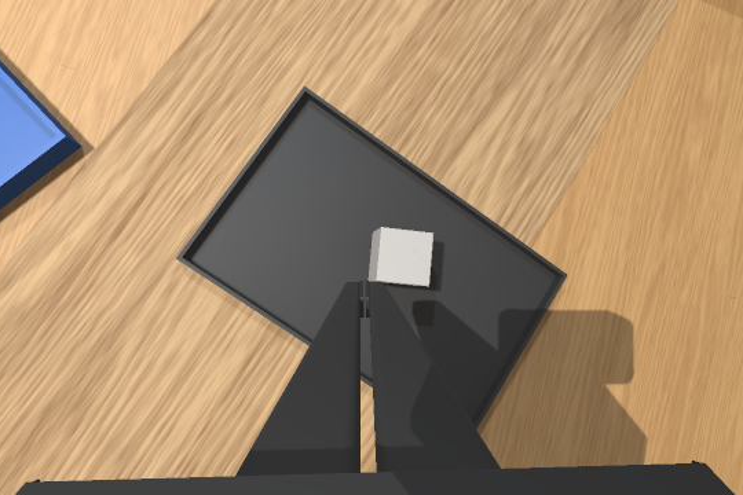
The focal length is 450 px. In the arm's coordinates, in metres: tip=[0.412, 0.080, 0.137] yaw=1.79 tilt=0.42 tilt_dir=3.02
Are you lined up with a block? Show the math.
Block: at (401, 256)
Where the gripper would land: (341, 285)
Gap right in the picture ≈ 0.030 m
Gap up in the picture ≈ 0.015 m
Picture right, in the arm's axes = (cos(yaw), sin(yaw)) = (cos(1.79), sin(1.79)) = (-0.217, 0.976)
Picture up, in the arm's axes = (-sin(yaw), cos(yaw)) = (-0.976, -0.217)
Move = gap right * picture right + gap up * picture up = 0.030 * (-0.217, 0.976) + 0.015 * (-0.976, -0.217) = (-0.021, 0.026) m
New position = tip + move = (0.412, 0.080) + (-0.021, 0.026) = (0.391, 0.106) m
Distance to move = sqrt((-0.021)^2 + 0.026^2) = 0.033 m
Lined up (within 0.02 m)? 0.033 >= 0.02, so no
